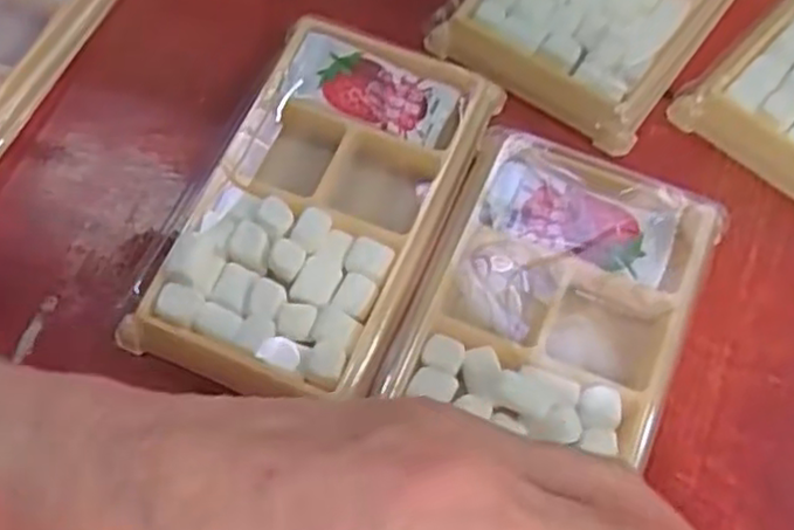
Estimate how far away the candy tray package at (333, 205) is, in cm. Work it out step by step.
Opposite edges: (389, 44), (228, 389)
True size ≈ 12.5 cm
Size in pixels = sqrt((389 - 228)^2 + (389 - 44)^2) = 381 px
Focal length ≈ 810 px
Distance from the camera = focal length * true size / size in pixels = 810 * 12.5 / 381 = 26.6 cm
